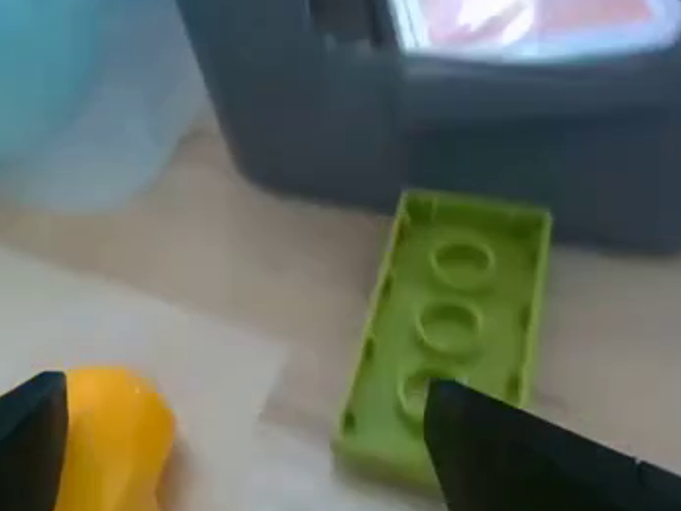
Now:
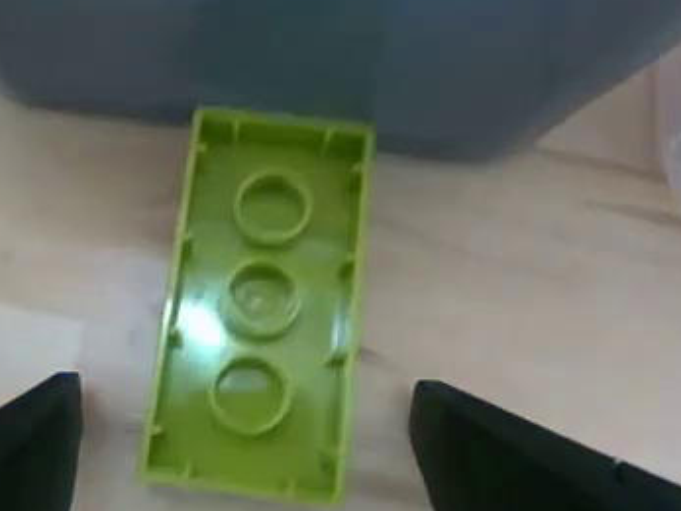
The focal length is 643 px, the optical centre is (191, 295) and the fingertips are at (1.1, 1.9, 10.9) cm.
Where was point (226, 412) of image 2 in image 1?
[410, 405]
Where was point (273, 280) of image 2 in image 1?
[462, 322]
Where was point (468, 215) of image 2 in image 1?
[653, 300]
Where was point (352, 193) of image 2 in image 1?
[532, 260]
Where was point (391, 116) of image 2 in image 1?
[575, 207]
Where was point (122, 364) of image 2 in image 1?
[323, 374]
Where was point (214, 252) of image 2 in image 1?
[411, 291]
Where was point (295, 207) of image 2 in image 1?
[482, 268]
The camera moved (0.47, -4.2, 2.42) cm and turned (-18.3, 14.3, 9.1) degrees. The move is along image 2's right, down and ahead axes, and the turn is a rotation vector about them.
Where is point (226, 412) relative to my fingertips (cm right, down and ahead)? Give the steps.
Same point in image 1: (410, 405)
Lens distortion: small
Without the rotation = (410, 405) rotated by (18.3, -14.3, -9.1) degrees = (239, 175)
Disparity in y = 175 - 412 = -237 px
Pixels from centre = 175 - 295 = -120 px
Depth = (focal length · move down - pixels from centre · move ahead) / disparity = (643 · (-4.2) - (-120) · 2.42) / (-237) = (-2700.6 - (-290.4)) / (-237) = -2410.2 / (-237) = 10.2 cm
Right of the camera = (x - centre x) · depth / focal length = (226 - 191) · 10.2 / 643 = 0.6 cm
Down from the camera = (y - centre y) · depth / focal length = (412 - 295) · 10.2 / 643 = 1.9 cm
From the fingertips = (right, down, depth) - fingertips = (0.6, 1.9, 10.2) - (1.1, 1.9, 10.9) = (-0.5, 0.0, -0.7) cm
Between the fingers? yes
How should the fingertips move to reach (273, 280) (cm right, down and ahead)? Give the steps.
Same point in image 1: (462, 322)
Lens distortion: small
Without the rotation = (462, 322) rotated by (18.3, -14.3, -9.1) degrees = (280, 87)
Disparity in y = 87 - 280 = -193 px
Pixels from centre = 87 - 295 = -208 px
Depth = (focal length · move down - pixels from centre · move ahead) / disparity = (643 · (-4.2) - (-208) · 2.42) / (-193) = (-2700.6 - (-503.36)) / (-193) = -2197.24 / (-193) = 11.4 cm
Right of the camera = (x - centre x) · depth / focal length = (273 - 191) · 11.4 / 643 = 1.5 cm
Down from the camera = (y - centre y) · depth / focal length = (280 - 295) · 11.4 / 643 = -0.3 cm
From the fingertips = (right, down, depth) - fingertips = (1.5, -0.3, 11.4) - (1.1, 1.9, 10.9) = (0.4, -2.2, 0.5) cm
Between the fingers? no
